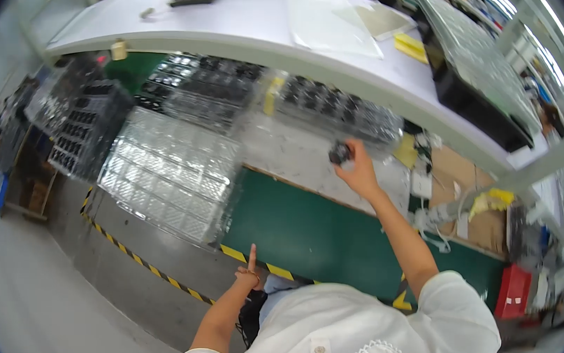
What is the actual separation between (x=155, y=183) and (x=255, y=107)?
0.47 meters

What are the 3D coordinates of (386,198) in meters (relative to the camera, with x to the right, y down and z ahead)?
(0.218, 0.044, 0.409)

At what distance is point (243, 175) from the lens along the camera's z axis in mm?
692

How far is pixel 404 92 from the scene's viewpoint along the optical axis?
0.30 m

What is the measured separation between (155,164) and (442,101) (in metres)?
0.73

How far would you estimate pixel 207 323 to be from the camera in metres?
0.31

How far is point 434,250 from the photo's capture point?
0.67 m

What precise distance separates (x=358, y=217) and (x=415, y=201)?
269 millimetres

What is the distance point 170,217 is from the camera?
531mm

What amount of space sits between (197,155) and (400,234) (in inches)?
21.64

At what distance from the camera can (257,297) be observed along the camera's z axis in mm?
567

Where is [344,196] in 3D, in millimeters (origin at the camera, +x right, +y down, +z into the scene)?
(200, 63, 664)

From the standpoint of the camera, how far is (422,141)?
808 millimetres

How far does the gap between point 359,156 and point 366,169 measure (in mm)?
31

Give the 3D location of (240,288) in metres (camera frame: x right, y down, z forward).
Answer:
(-0.096, 0.259, 0.446)

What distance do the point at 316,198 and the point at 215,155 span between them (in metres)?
0.34

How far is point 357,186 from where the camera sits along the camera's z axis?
1.381 ft

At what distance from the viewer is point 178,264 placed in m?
1.33
